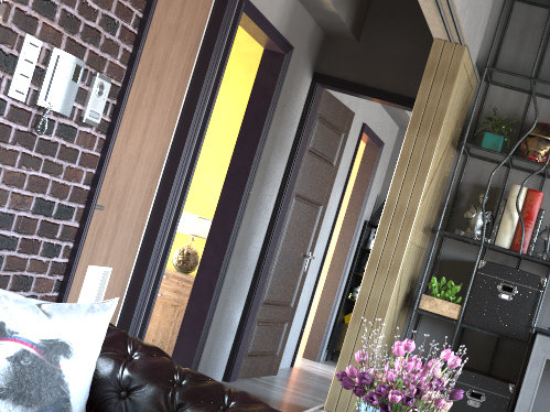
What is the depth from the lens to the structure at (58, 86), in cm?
421.8
